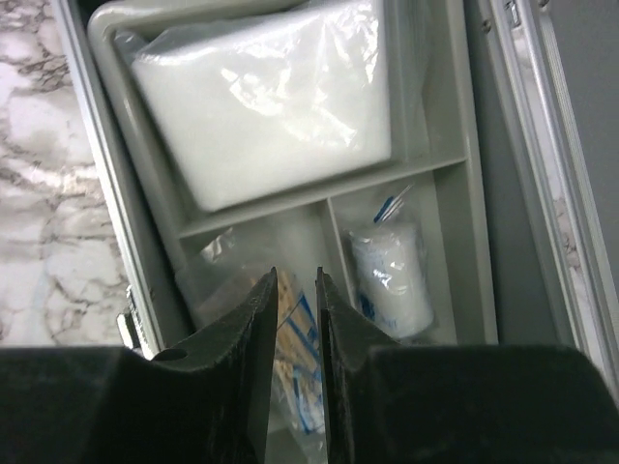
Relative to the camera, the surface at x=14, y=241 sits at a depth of 23.4 centimeters.
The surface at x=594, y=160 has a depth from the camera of 13.9 centimeters.
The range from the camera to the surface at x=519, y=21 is 13.9 centimeters.
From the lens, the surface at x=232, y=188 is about 16.2 centimeters away.
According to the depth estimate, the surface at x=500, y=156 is 15.9 centimeters from the camera.
